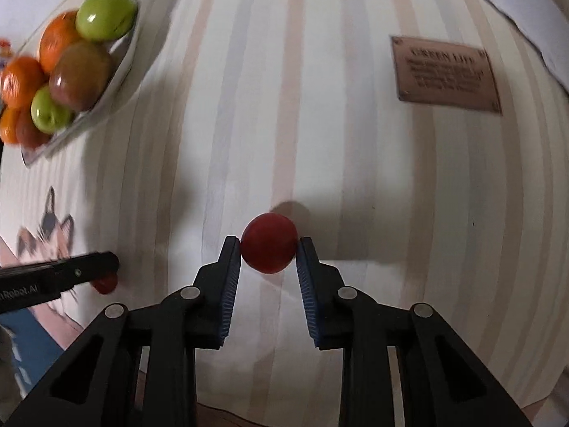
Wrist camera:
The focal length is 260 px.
Query: With the fruit located at (270, 238) as the reference, is the small card to its left or right in the image?
Result: right
Query: With the gripper fingers opening to 1.3 cm, is the fruit located at (270, 238) narrow enough to fit between them? Yes or no?
Result: no
Query: In the frame, which way do you look from the fruit located at (270, 238) to find the small card: down or up?
Result: up
